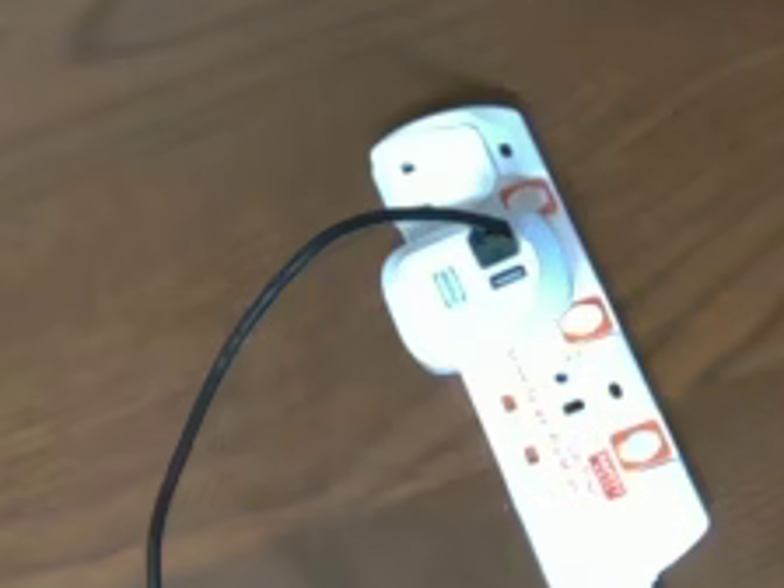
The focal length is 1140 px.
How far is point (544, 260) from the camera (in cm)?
43.1
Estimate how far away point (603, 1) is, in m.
0.508
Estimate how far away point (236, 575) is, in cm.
49.3
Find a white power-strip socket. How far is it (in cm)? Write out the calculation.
Location: (610, 509)
Edge pixels: (466, 385), (614, 314)
Apparent span = √((614 − 466)² + (385 − 314)²) = 164 px
Actual span ≈ 6.6 cm
Distance = focal length × actual span / apparent span = 1140 × 6.6 / 164 = 45.9 cm
